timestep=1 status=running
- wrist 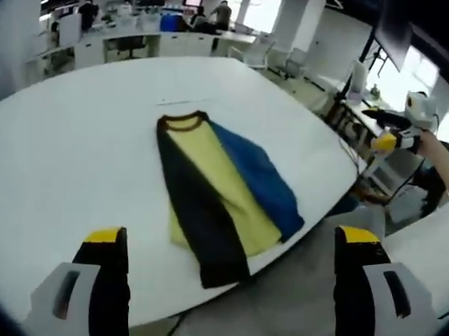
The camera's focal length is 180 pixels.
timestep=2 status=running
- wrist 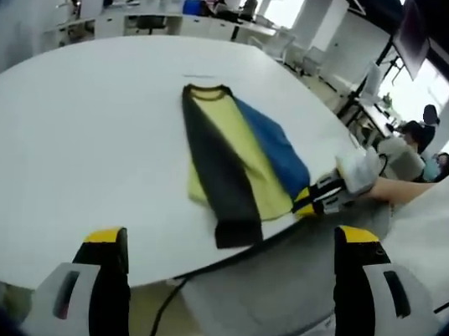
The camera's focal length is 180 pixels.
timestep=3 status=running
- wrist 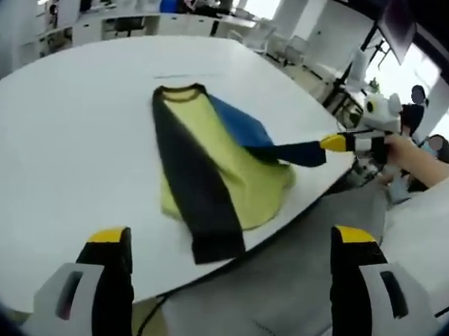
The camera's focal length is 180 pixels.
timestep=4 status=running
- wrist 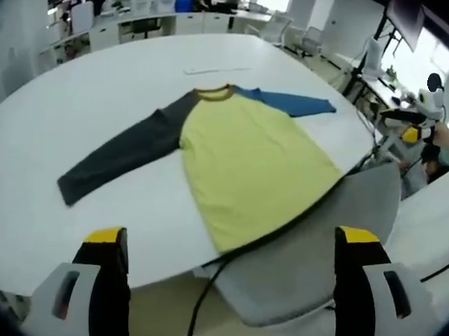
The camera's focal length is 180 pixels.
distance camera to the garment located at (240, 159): 0.388 meters
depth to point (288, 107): 0.537 meters
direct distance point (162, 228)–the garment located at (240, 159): 0.216 meters
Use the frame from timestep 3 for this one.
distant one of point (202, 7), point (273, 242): point (202, 7)
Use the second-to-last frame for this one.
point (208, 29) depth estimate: 1.983 meters
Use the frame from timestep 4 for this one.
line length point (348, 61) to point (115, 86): 2.522 meters
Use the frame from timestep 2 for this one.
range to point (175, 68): 0.589 meters
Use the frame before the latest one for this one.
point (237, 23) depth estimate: 2.168 meters
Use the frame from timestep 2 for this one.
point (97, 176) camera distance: 0.275 meters
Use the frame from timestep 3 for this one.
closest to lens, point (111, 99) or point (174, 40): point (111, 99)
